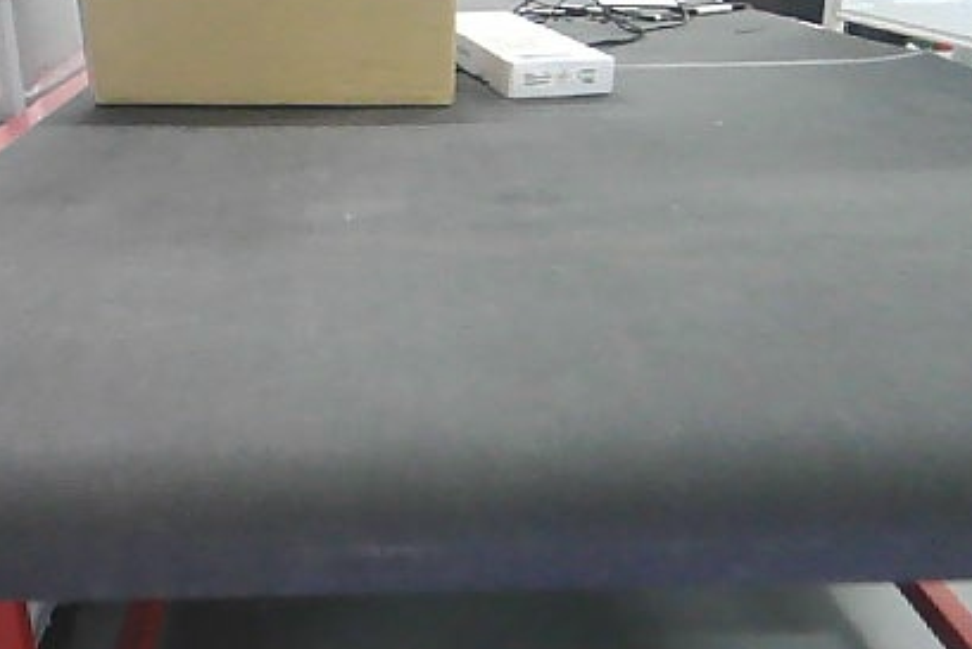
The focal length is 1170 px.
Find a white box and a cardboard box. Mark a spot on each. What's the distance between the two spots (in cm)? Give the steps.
White box: at (524, 58), depth ≈ 150.6 cm
Cardboard box: at (200, 15), depth ≈ 140.3 cm
Offset across the image ≈ 39.7 cm
Depth offset = 150.6 − 140.3 = 10.3 cm
Straight-line distance = √(offset across the image² + depth offset²) = √(39.7² + 10.3²) = 41.0 cm
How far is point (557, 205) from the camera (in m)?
0.996
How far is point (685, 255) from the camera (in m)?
0.859
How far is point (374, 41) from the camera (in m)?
1.414
